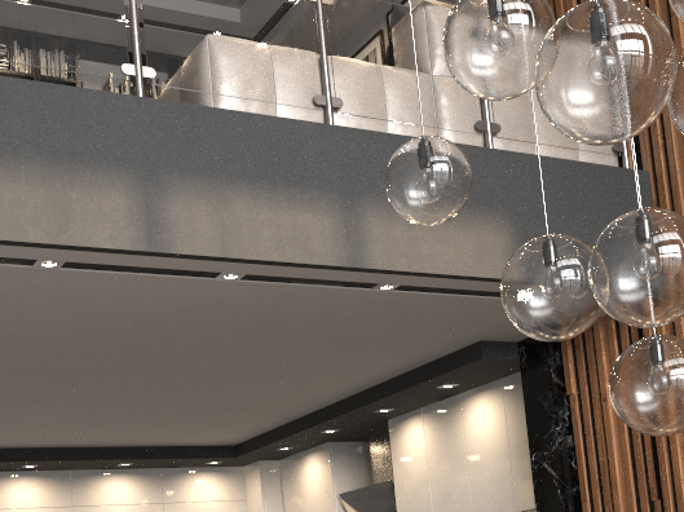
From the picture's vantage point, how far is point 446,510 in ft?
23.2

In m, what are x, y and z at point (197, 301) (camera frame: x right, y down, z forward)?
(-0.63, 0.20, 4.96)

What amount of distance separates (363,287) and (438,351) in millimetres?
1432

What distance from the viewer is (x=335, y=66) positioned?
5070 millimetres

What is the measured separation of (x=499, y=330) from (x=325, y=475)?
2954 mm

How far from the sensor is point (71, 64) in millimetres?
4457

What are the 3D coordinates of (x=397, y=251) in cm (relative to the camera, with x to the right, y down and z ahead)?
(23, -1, 484)

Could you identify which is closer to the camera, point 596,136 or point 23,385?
point 596,136

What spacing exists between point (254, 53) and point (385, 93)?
24.6 inches

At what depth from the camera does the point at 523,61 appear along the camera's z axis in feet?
7.37

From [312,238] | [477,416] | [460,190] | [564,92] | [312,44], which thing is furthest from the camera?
[477,416]

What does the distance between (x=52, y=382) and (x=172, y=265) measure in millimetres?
2029

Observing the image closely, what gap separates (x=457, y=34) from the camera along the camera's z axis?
7.45ft

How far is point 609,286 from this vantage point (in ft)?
7.49

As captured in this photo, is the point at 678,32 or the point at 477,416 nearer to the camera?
the point at 678,32

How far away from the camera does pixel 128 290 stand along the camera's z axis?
15.4 feet

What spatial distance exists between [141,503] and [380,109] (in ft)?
15.8

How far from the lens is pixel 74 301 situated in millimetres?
4782

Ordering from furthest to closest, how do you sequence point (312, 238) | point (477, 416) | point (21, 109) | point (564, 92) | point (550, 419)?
point (477, 416), point (550, 419), point (312, 238), point (21, 109), point (564, 92)

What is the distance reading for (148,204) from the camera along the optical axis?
4.34m

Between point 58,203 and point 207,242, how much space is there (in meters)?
0.57

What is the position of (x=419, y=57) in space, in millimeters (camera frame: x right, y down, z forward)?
(343, -853, 5319)

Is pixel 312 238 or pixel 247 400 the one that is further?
pixel 247 400
